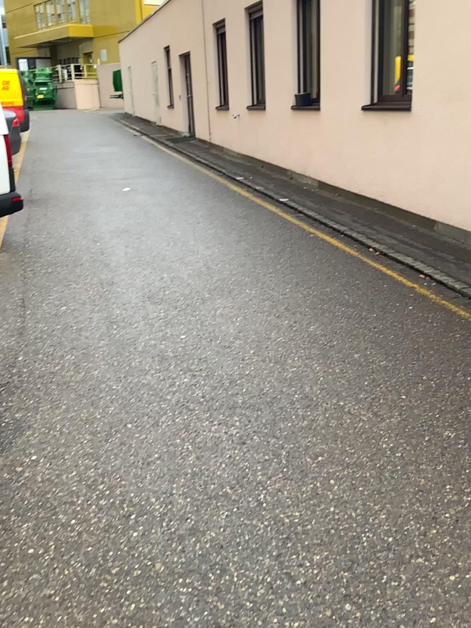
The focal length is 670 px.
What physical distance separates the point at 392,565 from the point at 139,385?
1773 millimetres

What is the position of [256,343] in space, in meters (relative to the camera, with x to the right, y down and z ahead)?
(0.13, 0.18, 4.14)

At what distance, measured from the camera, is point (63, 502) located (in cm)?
260

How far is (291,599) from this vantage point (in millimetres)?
2099

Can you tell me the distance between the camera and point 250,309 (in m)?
4.72

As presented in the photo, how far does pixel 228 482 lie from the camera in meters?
2.72

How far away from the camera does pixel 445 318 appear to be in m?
4.49

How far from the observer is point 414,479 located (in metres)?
2.70

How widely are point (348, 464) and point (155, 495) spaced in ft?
2.65

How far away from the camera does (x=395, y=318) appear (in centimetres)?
451

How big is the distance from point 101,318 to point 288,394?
1619 mm

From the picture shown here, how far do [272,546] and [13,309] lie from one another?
3000 mm

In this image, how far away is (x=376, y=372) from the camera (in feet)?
12.2

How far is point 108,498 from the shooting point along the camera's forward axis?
8.59 feet

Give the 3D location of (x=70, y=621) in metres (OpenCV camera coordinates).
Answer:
(-0.49, 0.91, 2.03)

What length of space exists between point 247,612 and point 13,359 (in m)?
2.34

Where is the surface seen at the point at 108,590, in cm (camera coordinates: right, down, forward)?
(-40, 86, 215)

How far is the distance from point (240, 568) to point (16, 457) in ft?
3.86
